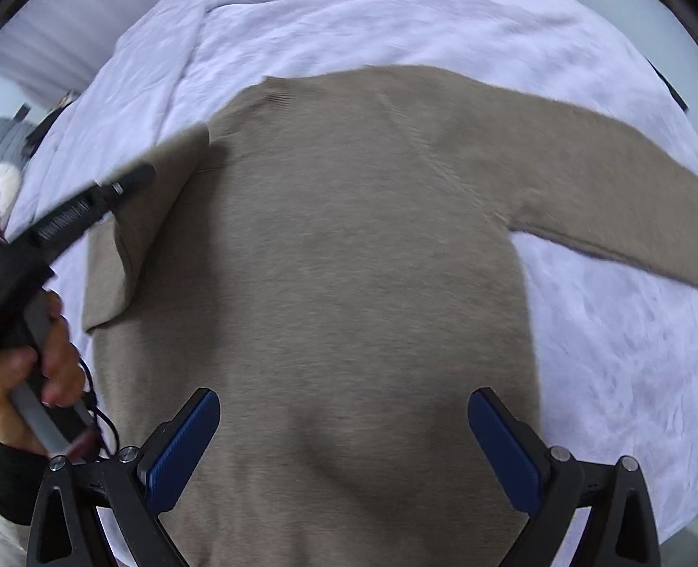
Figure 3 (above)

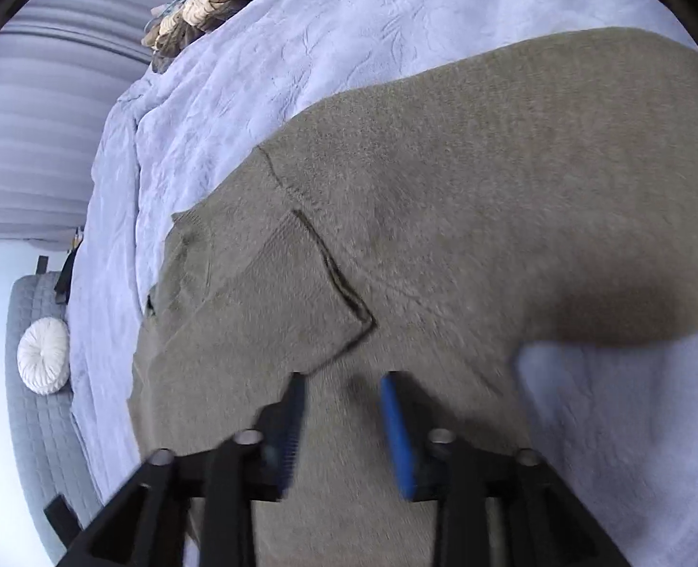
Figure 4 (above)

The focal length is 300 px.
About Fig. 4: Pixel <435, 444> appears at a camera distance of seven centimetres.
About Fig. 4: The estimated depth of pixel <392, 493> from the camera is twelve centimetres.
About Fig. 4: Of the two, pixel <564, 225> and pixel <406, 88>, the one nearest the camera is pixel <564, 225>.
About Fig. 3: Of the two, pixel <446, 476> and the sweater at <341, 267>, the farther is the sweater at <341, 267>.
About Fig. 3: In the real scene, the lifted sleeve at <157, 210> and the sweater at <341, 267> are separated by seventeen centimetres, point to point.
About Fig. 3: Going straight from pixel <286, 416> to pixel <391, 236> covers fourteen centimetres.
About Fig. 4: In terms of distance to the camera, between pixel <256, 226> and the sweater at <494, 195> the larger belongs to pixel <256, 226>.
